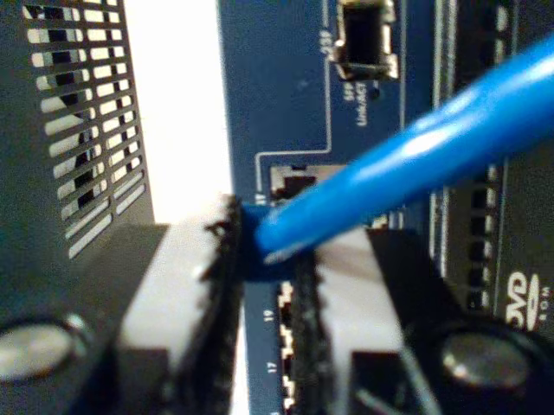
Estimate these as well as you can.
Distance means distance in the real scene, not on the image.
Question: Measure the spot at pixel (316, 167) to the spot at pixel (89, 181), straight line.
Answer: 13.0 inches

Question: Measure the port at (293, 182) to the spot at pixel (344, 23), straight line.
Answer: 1.4 inches

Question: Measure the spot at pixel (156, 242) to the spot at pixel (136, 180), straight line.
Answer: 17.6 inches

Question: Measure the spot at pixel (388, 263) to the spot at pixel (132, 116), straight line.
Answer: 18.9 inches

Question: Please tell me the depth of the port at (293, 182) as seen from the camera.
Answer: 4.8 inches

